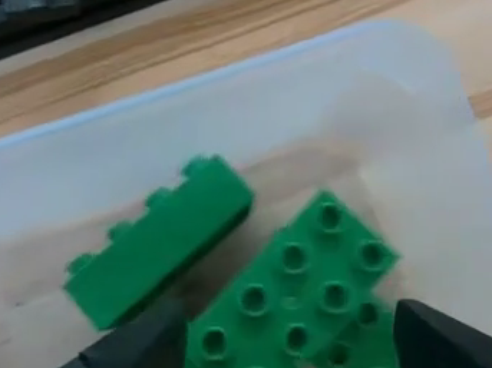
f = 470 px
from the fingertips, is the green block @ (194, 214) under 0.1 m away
Yes.
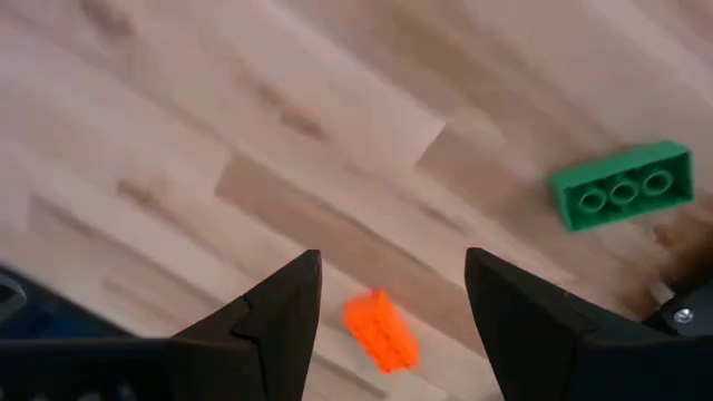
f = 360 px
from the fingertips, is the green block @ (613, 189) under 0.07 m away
No.
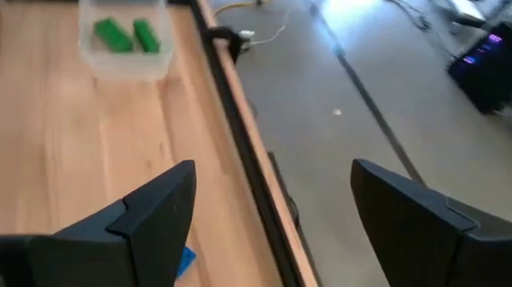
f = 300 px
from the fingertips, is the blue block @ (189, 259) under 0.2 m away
No.
